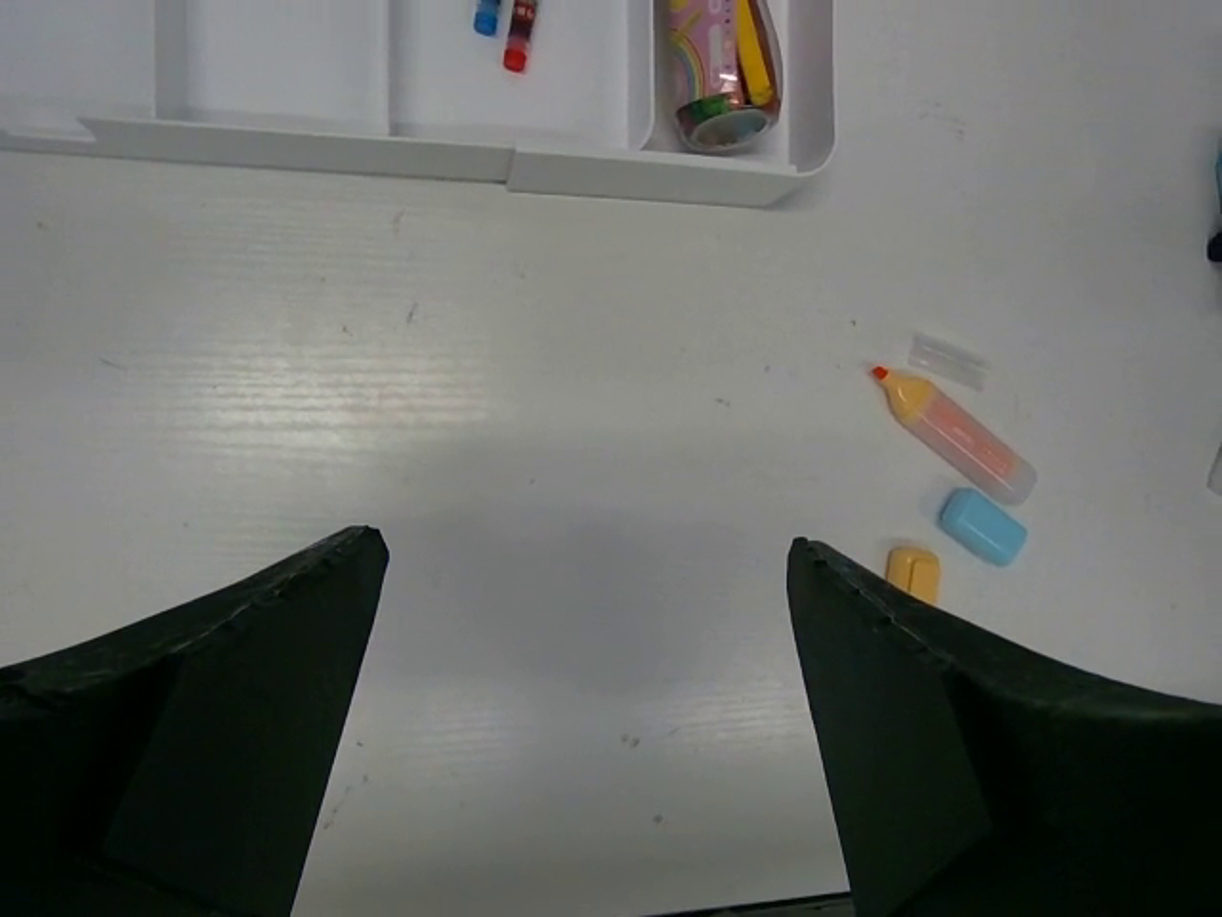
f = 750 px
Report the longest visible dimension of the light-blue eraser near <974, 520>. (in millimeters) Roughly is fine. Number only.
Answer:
44
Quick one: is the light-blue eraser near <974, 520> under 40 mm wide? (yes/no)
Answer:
yes
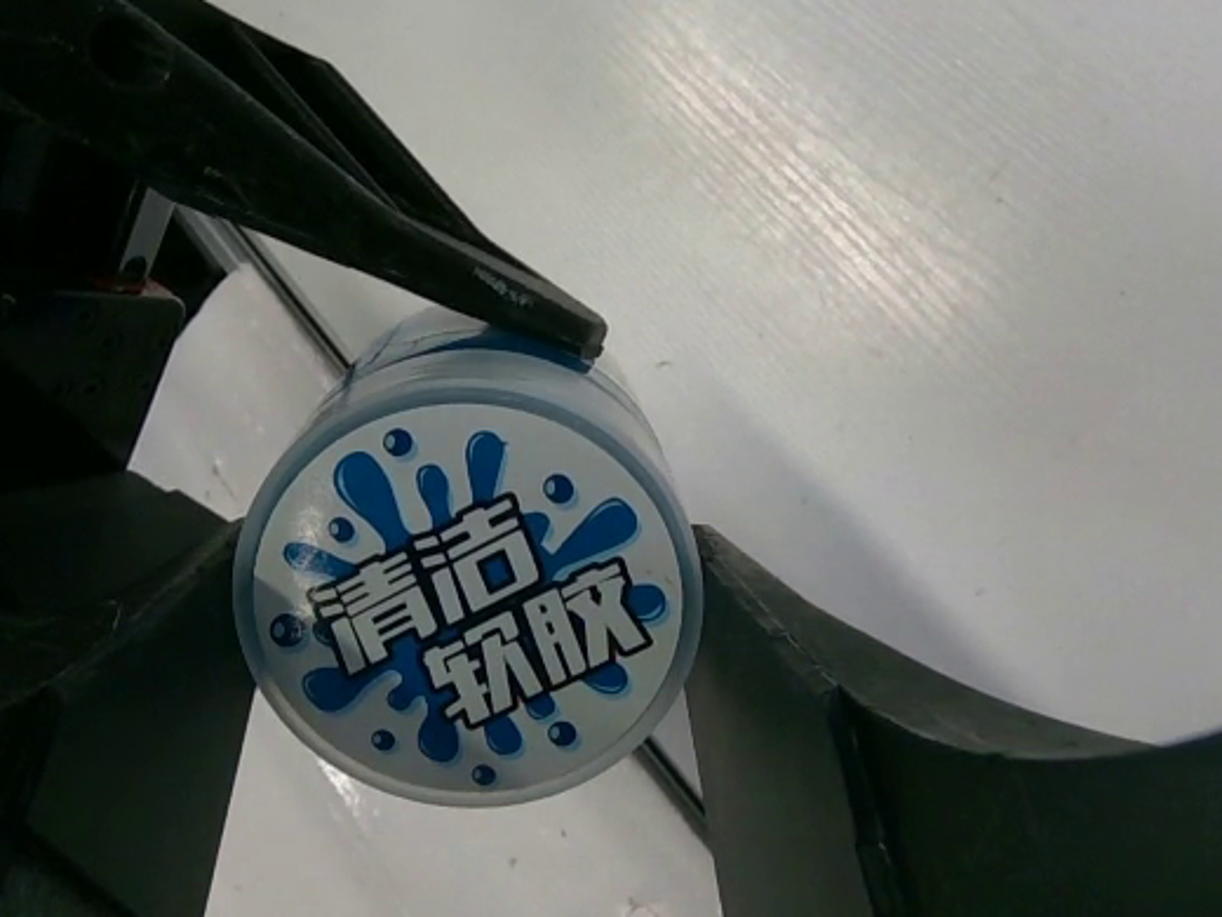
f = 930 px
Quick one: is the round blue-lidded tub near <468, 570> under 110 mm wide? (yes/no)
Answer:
yes
